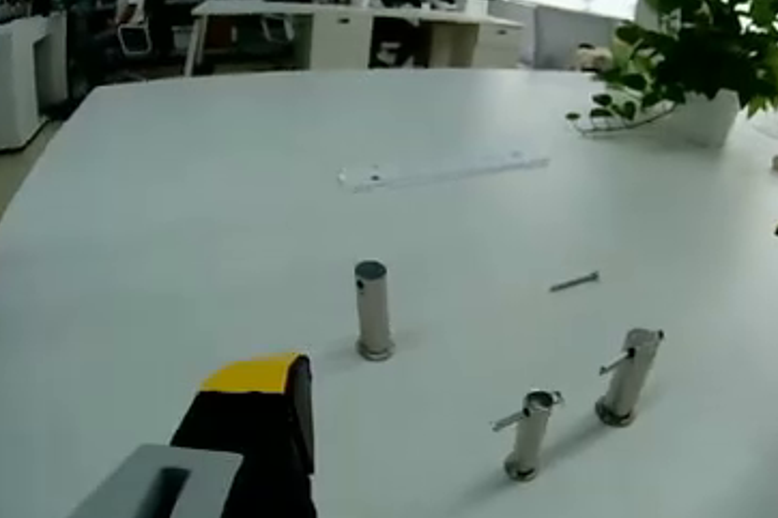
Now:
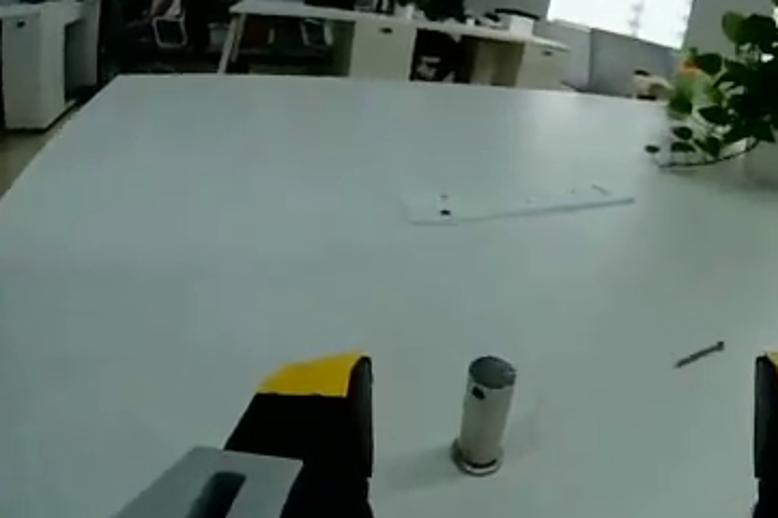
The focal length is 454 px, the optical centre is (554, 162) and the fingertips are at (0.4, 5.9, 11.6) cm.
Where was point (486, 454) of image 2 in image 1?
[379, 344]
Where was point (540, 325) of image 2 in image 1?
[443, 262]
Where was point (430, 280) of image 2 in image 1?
[360, 231]
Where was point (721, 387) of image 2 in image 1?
[591, 309]
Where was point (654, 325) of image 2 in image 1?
[546, 263]
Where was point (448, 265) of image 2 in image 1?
[375, 219]
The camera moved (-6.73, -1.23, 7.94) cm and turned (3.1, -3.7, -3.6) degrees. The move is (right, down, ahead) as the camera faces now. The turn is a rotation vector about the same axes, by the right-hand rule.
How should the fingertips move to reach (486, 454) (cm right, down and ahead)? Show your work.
Match in image 1: (379, 344)
Lens distortion: too large to triangulate
Estimated depth ≈ 17.4 cm
Right of the camera ≈ -3.1 cm
Down from the camera ≈ 13.3 cm
From the fingertips = (right, down, depth) - fingertips = (-3.1, 13.3, 17.4) - (0.4, 5.9, 11.6) = (-3.5, 7.4, 5.8) cm
Between the fingers? no
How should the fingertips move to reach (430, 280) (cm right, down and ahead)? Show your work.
Match in image 1: (360, 231)
Lens distortion: too large to triangulate
Estimated depth ≈ 31.6 cm
Right of the camera ≈ -9.0 cm
Down from the camera ≈ 8.6 cm
From the fingertips = (right, down, depth) - fingertips = (-9.0, 8.6, 31.6) - (0.4, 5.9, 11.6) = (-9.4, 2.7, 20.0) cm
Between the fingers? no
